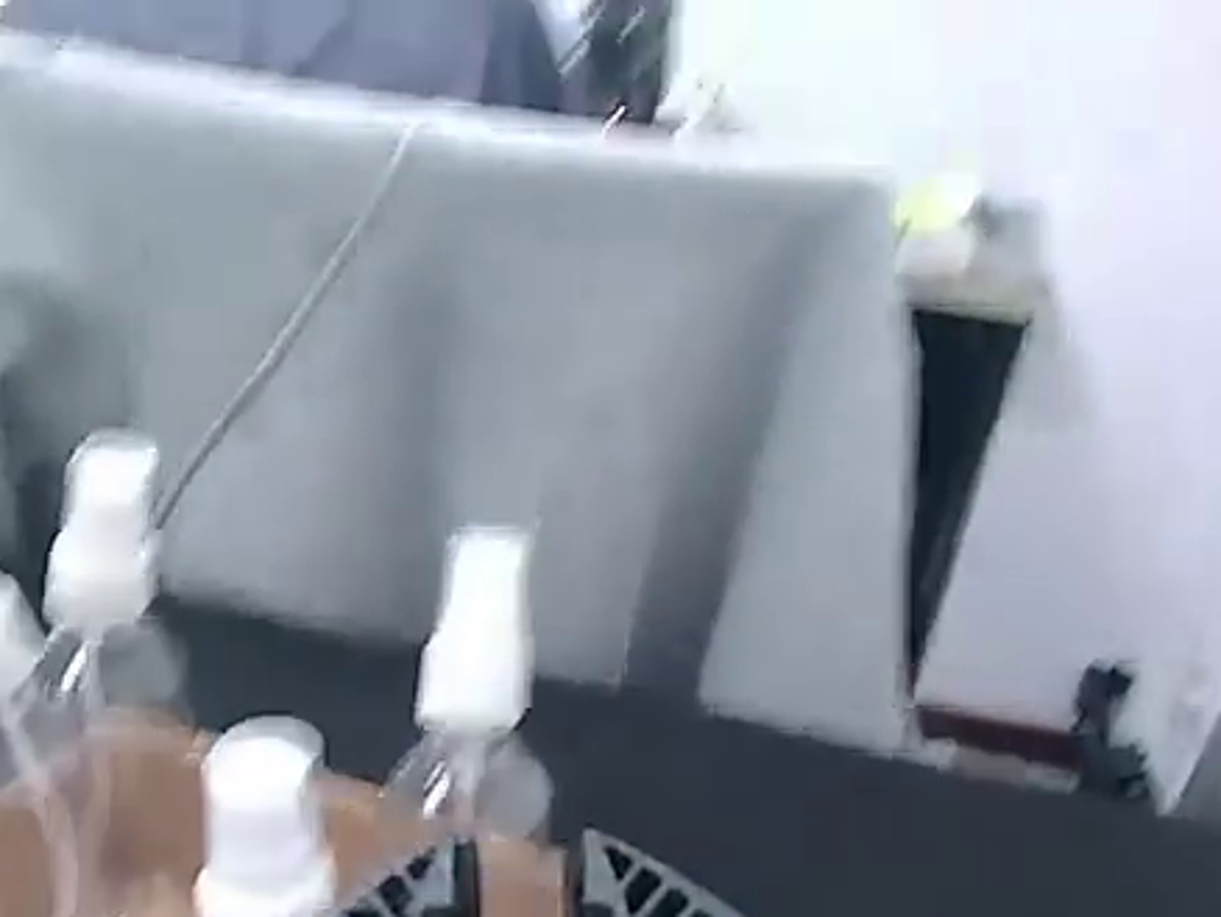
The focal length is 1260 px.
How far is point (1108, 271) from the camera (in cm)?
132.8
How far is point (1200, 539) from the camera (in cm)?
131.4
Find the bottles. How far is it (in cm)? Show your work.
Location: (266, 804)
Opposite edges: (206, 862), (333, 881)
Size in the image = √((333 - 206)² + (881 - 862)²) = 128 px
Physical size ≈ 2.3 cm
Depth = focal length · physical size / size in the image = 1260 · 2.3 / 128 = 22.6 cm
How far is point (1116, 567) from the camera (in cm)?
143.6
